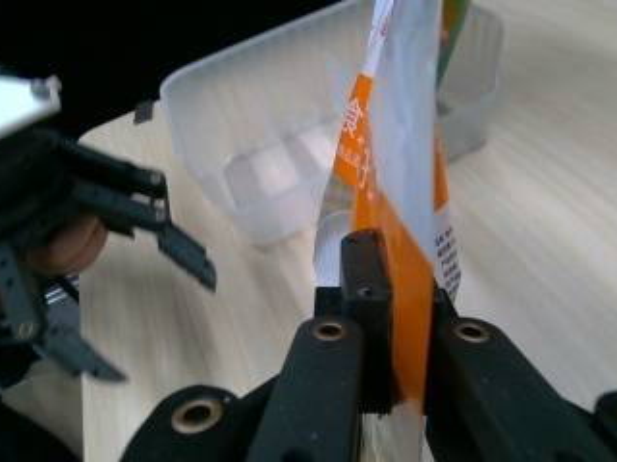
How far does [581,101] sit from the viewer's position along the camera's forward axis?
34.0cm

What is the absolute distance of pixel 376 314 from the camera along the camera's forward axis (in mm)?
75

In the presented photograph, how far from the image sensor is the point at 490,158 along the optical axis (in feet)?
1.064

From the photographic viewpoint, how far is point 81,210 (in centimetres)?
22.9

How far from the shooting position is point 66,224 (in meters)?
0.238

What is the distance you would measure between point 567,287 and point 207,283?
208 millimetres

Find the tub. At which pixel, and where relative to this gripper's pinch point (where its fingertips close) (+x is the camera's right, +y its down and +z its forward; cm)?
(243, 145), offset (-7.6, -8.8, 28.9)

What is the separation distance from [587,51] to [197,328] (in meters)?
0.427

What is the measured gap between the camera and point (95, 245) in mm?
258

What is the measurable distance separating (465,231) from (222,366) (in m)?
0.185

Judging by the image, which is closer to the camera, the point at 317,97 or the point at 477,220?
the point at 477,220

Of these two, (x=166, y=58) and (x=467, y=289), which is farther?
(x=166, y=58)

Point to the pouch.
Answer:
[398,174]

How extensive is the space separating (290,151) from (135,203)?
7.57 inches

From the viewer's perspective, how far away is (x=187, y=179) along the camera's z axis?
406 millimetres

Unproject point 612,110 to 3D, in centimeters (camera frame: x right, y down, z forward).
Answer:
(24.7, -9.8, 32.4)

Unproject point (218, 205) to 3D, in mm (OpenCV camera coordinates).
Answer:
(-59, -17, 285)

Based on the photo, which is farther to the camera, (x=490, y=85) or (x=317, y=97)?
(x=317, y=97)

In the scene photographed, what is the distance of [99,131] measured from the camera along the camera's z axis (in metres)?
0.513
